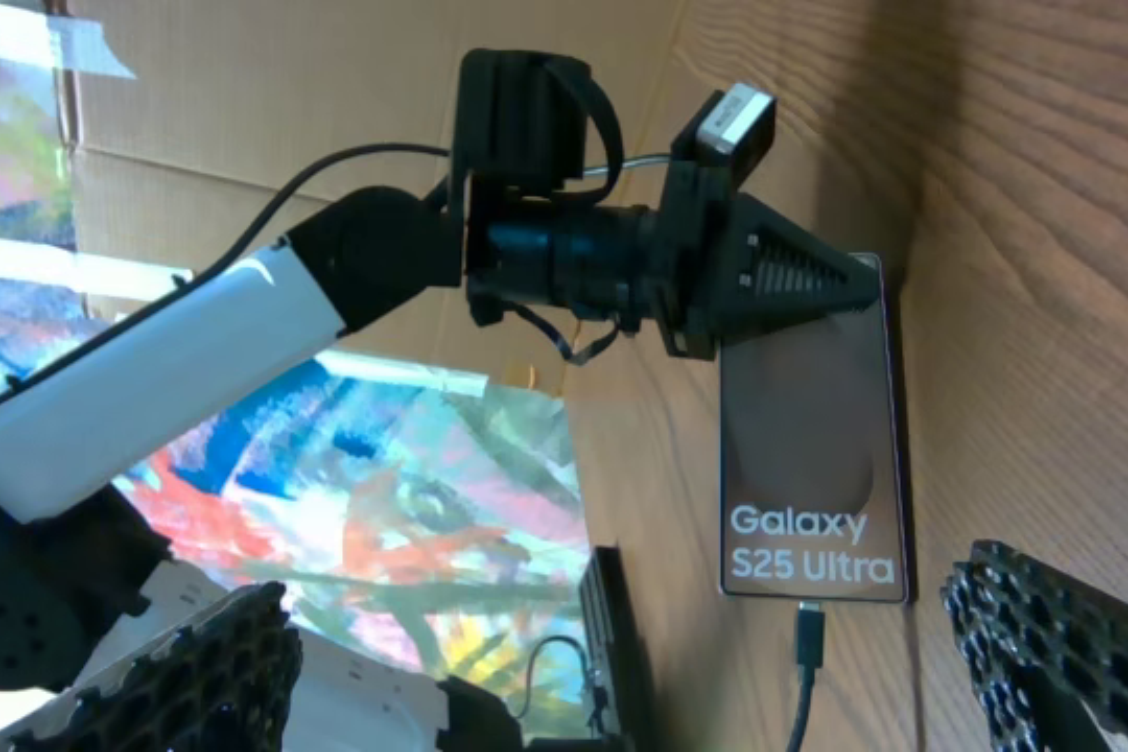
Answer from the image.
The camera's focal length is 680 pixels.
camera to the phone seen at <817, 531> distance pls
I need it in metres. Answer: 0.294 metres
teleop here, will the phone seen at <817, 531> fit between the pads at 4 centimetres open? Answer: no
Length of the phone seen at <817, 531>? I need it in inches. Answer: 4.8 inches
